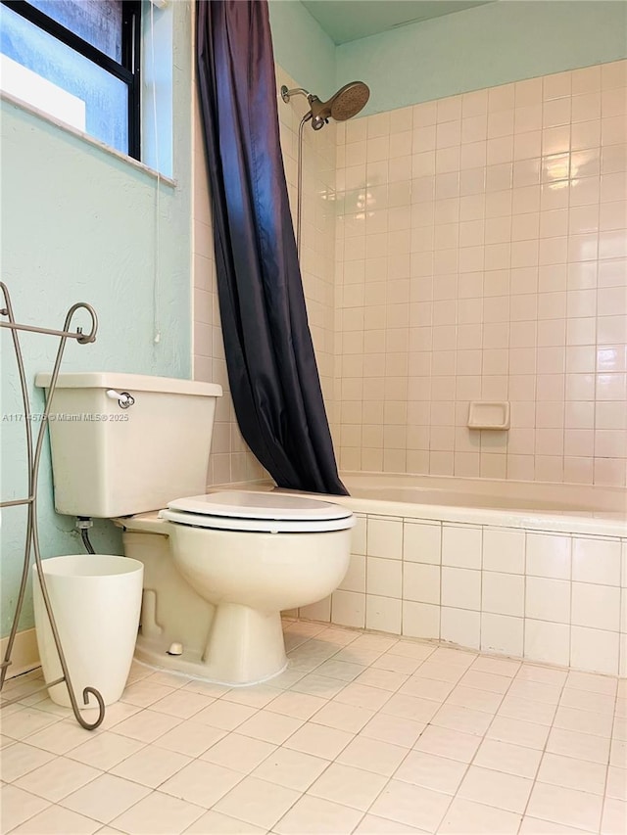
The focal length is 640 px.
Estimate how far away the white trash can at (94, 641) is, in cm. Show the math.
Opposite edges: (87, 554), (87, 709)
Physical size ≈ 32.8 cm
Size in the image = 709 - 554 = 155 px
Depth = focal length · physical size / size in the image = 640 · 32.8 / 155 = 135.4 cm
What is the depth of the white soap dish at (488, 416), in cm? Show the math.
Opposite edges: (467, 416), (510, 416)
Physical size ≈ 18.1 cm
Size in the image = 510 - 467 = 43 px
Depth = focal length · physical size / size in the image = 640 · 18.1 / 43 = 269.4 cm
